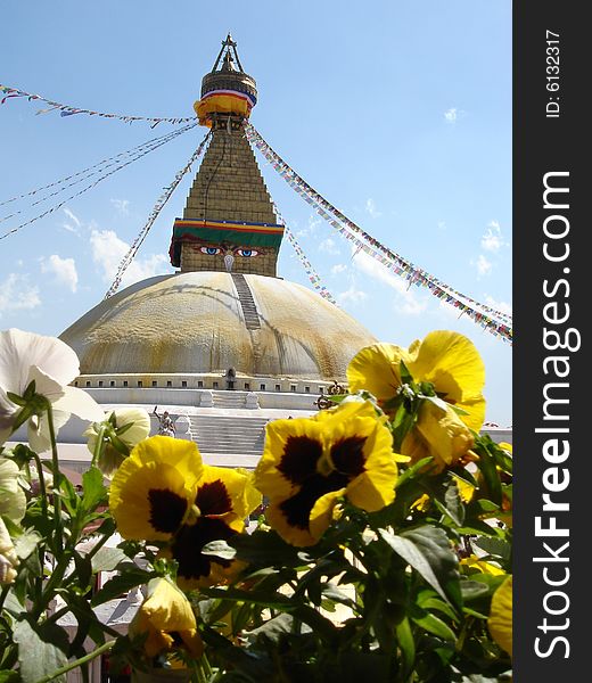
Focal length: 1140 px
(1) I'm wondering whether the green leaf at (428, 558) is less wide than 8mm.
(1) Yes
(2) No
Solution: 2
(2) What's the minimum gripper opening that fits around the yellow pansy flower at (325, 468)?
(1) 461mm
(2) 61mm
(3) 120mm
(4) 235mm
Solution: 2
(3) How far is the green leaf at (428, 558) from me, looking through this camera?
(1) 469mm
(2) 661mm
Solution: 1
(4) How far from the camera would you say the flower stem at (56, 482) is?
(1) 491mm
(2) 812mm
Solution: 1
